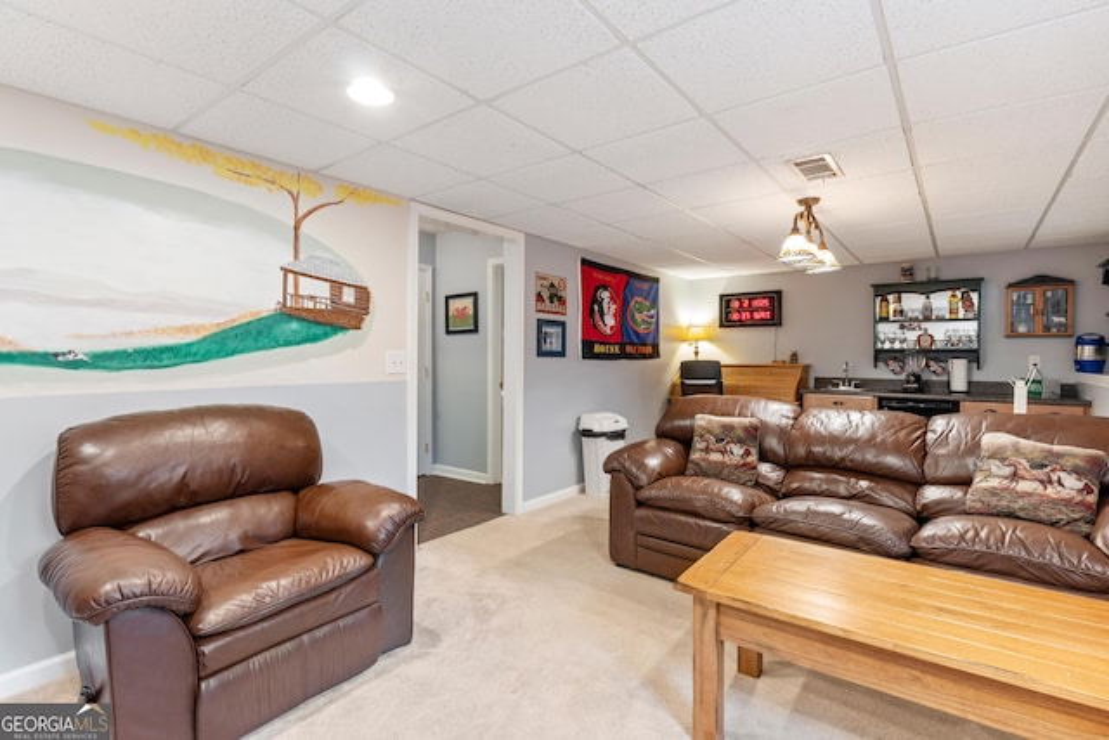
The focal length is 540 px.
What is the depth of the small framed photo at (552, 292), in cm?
468.8
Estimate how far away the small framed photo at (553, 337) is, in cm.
469.5
